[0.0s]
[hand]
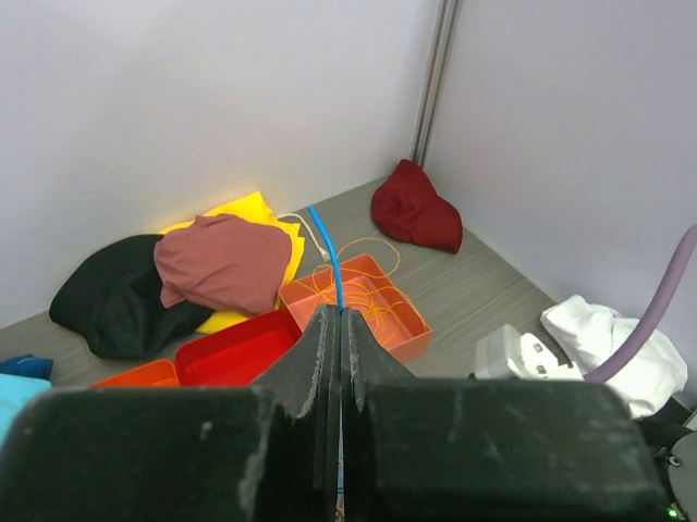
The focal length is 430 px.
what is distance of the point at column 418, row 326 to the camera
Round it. 71 cm
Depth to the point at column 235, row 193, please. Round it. 81 cm
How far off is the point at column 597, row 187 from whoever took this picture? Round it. 71 cm
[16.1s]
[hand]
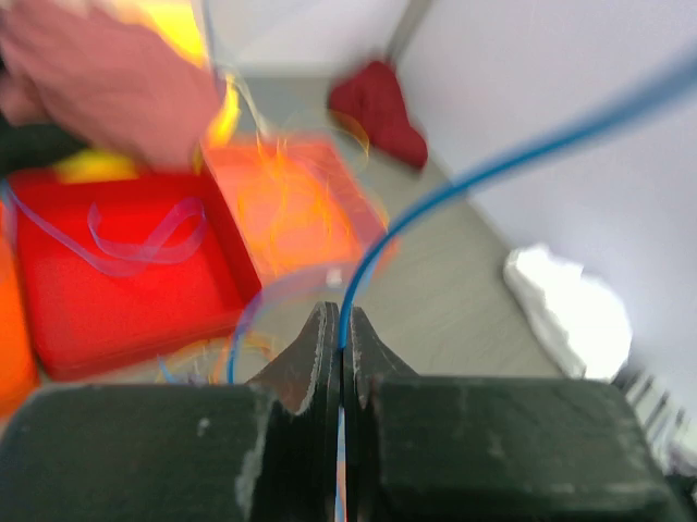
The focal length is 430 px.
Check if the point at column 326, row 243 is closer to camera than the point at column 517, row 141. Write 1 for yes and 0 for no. 1
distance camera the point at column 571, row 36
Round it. 61 cm
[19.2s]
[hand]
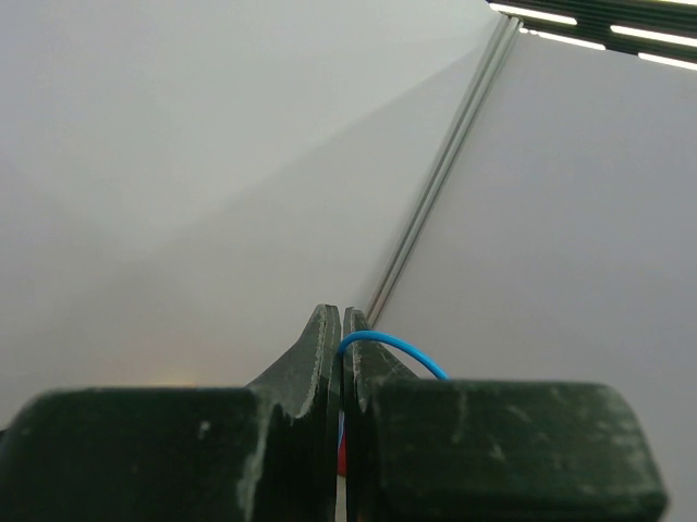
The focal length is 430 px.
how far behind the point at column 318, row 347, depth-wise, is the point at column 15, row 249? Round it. 42 cm
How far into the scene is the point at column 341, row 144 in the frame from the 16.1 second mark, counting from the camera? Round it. 64 cm
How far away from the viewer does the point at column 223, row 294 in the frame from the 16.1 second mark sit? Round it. 43 cm
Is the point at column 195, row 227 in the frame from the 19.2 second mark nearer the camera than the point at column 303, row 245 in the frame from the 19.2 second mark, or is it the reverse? the point at column 195, row 227 in the frame from the 19.2 second mark
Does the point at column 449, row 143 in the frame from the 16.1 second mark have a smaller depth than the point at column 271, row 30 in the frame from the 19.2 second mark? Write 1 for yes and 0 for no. 0
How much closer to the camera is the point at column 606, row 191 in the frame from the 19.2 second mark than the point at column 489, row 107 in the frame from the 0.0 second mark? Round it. 12 cm
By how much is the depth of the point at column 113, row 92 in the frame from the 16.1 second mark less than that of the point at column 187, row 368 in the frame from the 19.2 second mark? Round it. 40 cm
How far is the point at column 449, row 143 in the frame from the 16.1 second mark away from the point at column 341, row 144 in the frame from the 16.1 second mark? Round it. 24 cm
